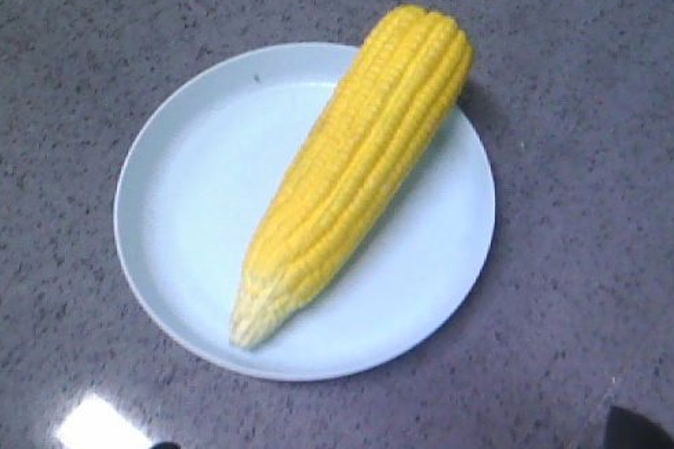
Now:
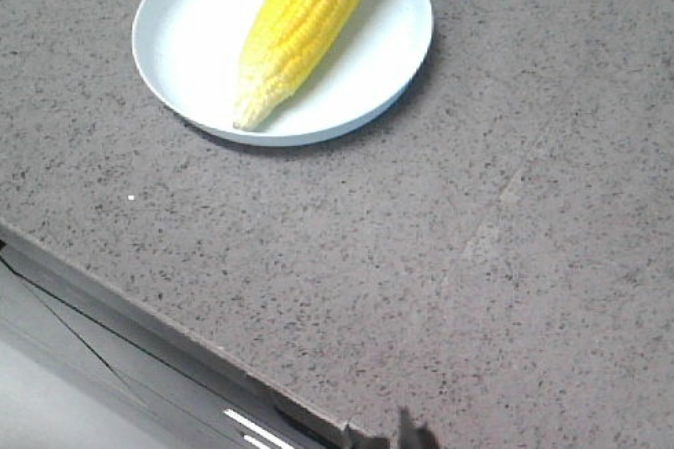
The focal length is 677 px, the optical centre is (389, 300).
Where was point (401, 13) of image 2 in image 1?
[457, 183]
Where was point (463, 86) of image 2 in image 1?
[522, 300]
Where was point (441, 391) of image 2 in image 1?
out of view
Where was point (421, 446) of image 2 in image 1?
on the gripper
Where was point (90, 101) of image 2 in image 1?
[62, 269]
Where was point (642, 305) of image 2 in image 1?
out of view
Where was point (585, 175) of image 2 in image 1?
out of view
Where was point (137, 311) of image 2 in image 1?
out of view
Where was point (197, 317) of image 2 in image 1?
out of view
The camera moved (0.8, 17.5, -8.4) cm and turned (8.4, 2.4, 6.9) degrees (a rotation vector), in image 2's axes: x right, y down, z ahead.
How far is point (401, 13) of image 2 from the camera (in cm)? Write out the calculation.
Same point in image 1: (457, 183)
Lens distortion: small
Corrected for the turn = (457, 183) rotated by (-8.4, -2.4, -6.9) degrees = (419, 278)
Disparity in y = 278 − 13 = 265 px
Pixels from centre = 278 − 300 = -22 px
Depth = (focal length × move down − pixels from centre × move ahead) ÷ disparity = (677 × 17.5 − (-22) × (-8.4)) ÷ 265 = (11847.5 − 184.8) ÷ 265 = 11662.7 ÷ 265 = 44.0 cm
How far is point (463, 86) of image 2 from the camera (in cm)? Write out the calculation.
Same point in image 1: (522, 300)
Lens distortion: small
Corrected for the turn = (522, 300) rotated by (-8.4, -2.4, -6.9) degrees = (499, 385)
Disparity in y = 385 − 86 = 299 px
Pixels from centre = 385 − 300 = 85 px
Depth = (focal length × move down − pixels from centre × move ahead) ÷ disparity = (677 × 17.5 − 85 × (-8.4)) ÷ 299 = (11847.5 − (-714)) ÷ 299 = 12561.5 ÷ 299 = 42.0 cm
